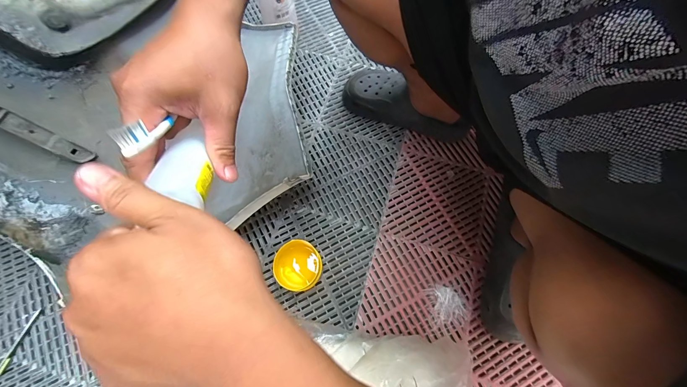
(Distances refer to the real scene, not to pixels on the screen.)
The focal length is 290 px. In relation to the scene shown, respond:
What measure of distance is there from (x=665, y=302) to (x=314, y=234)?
18.76 inches

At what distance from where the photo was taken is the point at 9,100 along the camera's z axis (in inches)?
21.36

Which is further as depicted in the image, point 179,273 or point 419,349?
point 419,349

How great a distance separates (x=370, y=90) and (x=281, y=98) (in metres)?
0.20

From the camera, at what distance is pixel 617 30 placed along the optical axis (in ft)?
0.54

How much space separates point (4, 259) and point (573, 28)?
0.93 meters

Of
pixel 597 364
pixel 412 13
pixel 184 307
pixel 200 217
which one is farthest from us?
pixel 412 13

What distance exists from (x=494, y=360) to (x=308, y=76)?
716 millimetres

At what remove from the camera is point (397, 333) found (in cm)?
52.7

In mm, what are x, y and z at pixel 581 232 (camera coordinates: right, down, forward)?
(201, 33, 246)

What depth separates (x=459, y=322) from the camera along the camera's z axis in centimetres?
53.0

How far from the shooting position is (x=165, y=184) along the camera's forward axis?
8.59 inches

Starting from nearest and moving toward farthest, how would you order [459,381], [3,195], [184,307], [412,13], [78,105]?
[184,307]
[412,13]
[459,381]
[3,195]
[78,105]

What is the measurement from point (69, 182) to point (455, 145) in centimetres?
81.4

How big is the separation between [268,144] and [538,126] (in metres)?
0.42

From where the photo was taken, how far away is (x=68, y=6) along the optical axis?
53.3 cm

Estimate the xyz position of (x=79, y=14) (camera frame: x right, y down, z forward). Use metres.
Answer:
(-0.495, -0.336, 0.544)

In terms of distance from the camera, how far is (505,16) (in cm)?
24.3

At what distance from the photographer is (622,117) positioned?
19.0 cm

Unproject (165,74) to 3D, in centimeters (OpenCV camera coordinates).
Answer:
(-13.0, -8.6, 21.1)

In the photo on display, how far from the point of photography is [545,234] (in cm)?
27.9

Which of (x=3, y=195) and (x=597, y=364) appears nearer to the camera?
(x=597, y=364)

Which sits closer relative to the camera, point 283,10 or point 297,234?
point 297,234
